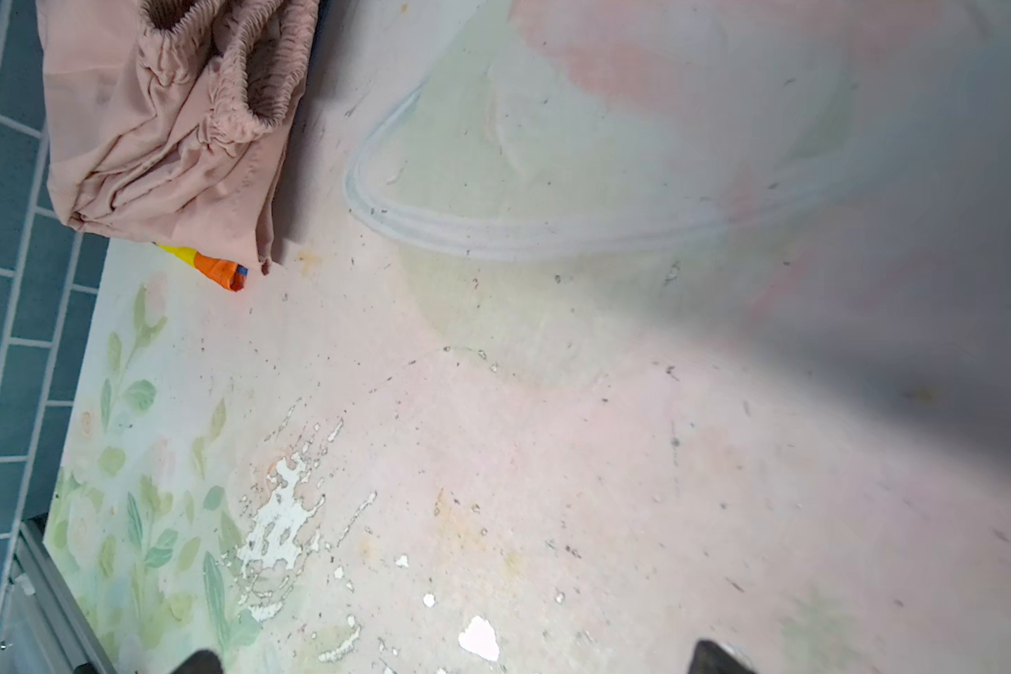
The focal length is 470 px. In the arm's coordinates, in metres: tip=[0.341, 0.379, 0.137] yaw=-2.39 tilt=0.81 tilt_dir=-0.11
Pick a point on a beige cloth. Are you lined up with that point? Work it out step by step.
Beige cloth: at (176, 41)
Spot straight below the gripper: (609, 555)
Error right in the image ≈ -0.175 m
Error up in the image ≈ 0.229 m
Image right, in the arm's axes = (cos(yaw), sin(yaw)) = (cos(-2.39), sin(-2.39)) = (-0.731, -0.683)
Image up, in the arm's axes = (-sin(yaw), cos(yaw)) = (0.683, -0.731)
Move = error right × image right + error up × image up = -0.175 × (-0.731, -0.683) + 0.229 × (0.683, -0.731) = (0.284, -0.048) m
Target = tip + move = (0.341, 0.379) + (0.284, -0.048) = (0.625, 0.331) m
Length of the move = √(0.284² + (-0.048)²) = 0.288 m
Lined up (within 0.02 m)? 0.288 ≥ 0.02, so no
